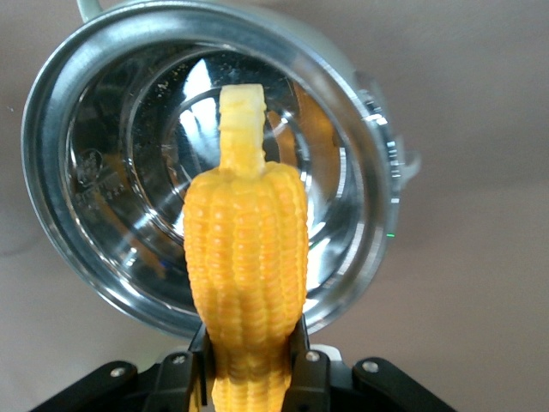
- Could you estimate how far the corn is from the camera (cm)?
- around 12.2 centimeters
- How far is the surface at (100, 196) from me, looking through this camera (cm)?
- around 26.5 centimeters
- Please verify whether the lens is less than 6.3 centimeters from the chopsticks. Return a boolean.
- chopsticks not found
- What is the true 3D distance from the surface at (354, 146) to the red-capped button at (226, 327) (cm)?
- no red-capped button visible
